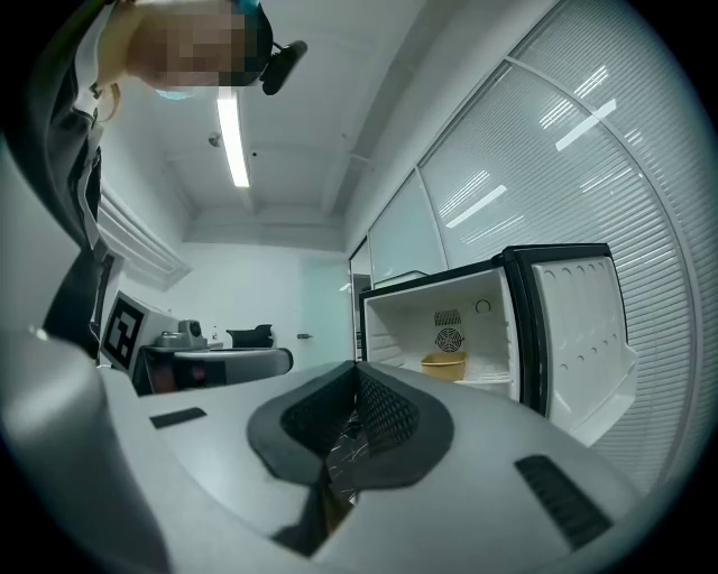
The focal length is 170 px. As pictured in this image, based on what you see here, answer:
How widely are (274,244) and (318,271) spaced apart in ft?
2.898

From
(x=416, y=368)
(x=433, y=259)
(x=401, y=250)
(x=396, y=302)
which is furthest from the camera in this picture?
(x=401, y=250)

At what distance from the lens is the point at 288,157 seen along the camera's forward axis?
200.9 cm

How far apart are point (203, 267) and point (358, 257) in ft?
8.317

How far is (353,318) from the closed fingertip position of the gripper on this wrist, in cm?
268.1

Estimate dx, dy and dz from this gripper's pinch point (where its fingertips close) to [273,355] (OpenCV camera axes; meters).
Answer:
(-0.059, 0.003, 0.009)

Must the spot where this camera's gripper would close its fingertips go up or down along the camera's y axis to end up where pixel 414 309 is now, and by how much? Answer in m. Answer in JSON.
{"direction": "down", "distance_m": 0.050}

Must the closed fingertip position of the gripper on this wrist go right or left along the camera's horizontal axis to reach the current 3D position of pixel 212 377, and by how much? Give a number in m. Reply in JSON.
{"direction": "left", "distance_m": 0.101}

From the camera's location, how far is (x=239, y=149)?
124.4 centimetres

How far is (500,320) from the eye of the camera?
415 mm

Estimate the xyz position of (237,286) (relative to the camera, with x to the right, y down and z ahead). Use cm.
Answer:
(-186.5, 5.4, 225.7)

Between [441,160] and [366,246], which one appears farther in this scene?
[366,246]

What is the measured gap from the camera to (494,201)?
68.8 centimetres

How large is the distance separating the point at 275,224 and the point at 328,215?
3.355ft

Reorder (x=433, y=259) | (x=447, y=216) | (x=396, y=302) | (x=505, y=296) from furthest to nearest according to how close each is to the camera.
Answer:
(x=433, y=259) > (x=447, y=216) > (x=396, y=302) > (x=505, y=296)

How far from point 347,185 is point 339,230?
86.0cm

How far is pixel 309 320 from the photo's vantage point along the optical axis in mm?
2504

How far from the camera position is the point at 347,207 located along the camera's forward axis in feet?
10.224

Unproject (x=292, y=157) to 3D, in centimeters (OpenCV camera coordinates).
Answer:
(-97.2, -180.9, 202.1)

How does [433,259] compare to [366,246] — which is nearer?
[433,259]

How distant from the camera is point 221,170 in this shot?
1844mm

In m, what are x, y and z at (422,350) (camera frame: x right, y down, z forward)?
(0.227, 0.245, 0.572)

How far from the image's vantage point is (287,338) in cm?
231.0

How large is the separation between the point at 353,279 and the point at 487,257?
2.273 metres

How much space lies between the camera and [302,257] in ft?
9.074

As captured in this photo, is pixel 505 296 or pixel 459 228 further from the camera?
pixel 459 228

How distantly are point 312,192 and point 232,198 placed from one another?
1.440m
